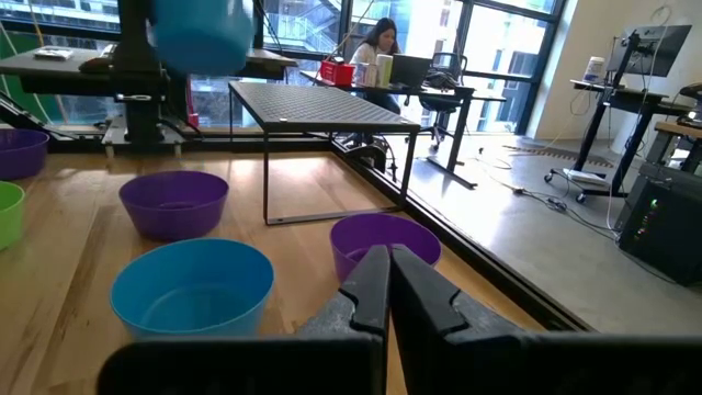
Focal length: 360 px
The distance from the gripper fingertips to the purple plastic bowl at [171, 199] is what, in inches? Reply in plain English. Answer: I'd put it at 17.5 inches.
What's the distance between the gripper's fingertips and the purple mini bowl at [364, 230], in inches? Reply in plain English. Answer: My estimate: 12.4 inches.
Would moving the gripper 4 inches in its pointing direction leave it still before the blue bowl at [193, 286]? (Y/N) Answer: Y
What's the vertical misalignment between the gripper heading and the blue bowl at [193, 286], seen in the wrist cam, in inches? Reply in plain English. Answer: Jog 5.3 inches down.
